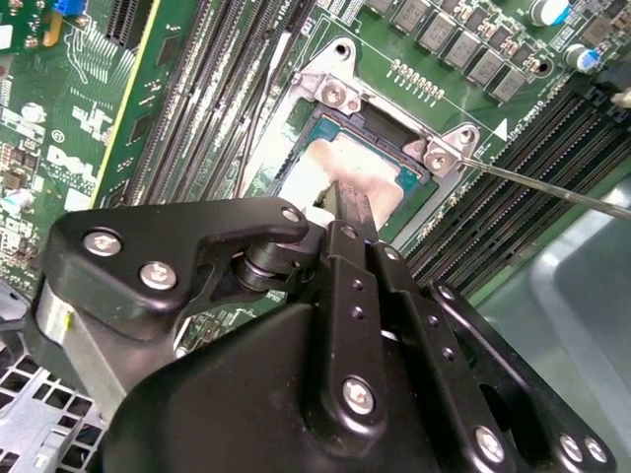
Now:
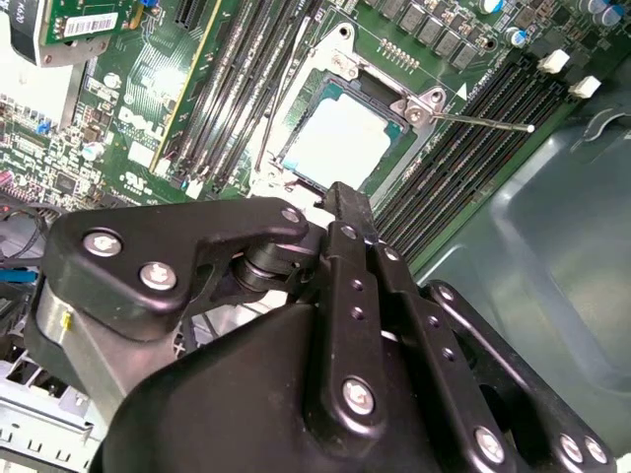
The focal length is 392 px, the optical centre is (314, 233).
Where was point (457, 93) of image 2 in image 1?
[495, 131]
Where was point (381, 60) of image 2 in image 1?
[392, 88]
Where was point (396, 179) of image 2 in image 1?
[410, 238]
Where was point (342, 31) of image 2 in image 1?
[339, 48]
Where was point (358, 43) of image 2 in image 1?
[361, 66]
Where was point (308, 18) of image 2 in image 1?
[290, 31]
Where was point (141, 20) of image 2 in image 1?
[63, 33]
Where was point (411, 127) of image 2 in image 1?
[431, 175]
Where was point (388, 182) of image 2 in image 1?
[400, 241]
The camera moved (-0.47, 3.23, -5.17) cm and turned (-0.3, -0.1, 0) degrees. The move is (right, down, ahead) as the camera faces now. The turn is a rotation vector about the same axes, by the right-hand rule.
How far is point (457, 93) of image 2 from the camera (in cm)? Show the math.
Same point in image 1: (495, 131)
Lens distortion: small
Without the rotation = (495, 131) rotated by (0.3, 0.1, 0) degrees = (496, 129)
Shift in x = 496 - 457 = 39 px
Pixels from centre = 496 - 314 = 182 px
Depth = (focal length * move right - pixels from centre * move ahead) / shift = (392 * (-0.47) - 182 * (-5.17)) / 39 = (-184.24 - (-940.94)) / 39 = 756.7 / 39 = 19.4 cm
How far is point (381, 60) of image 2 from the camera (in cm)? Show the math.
Same point in image 1: (392, 88)
Lens distortion: small
Without the rotation = (392, 88) rotated by (0.3, 0.1, 0) degrees = (393, 86)
Shift in y = 86 - 60 = 26 px
Pixels from centre = 86 - 233 = -147 px
Depth = (focal length * move down - pixels from centre * move ahead) / shift = (392 * 3.23 - (-147) * (-5.17)) / 26 = (1266.16 - 759.99) / 26 = 506.17 / 26 = 19.5 cm
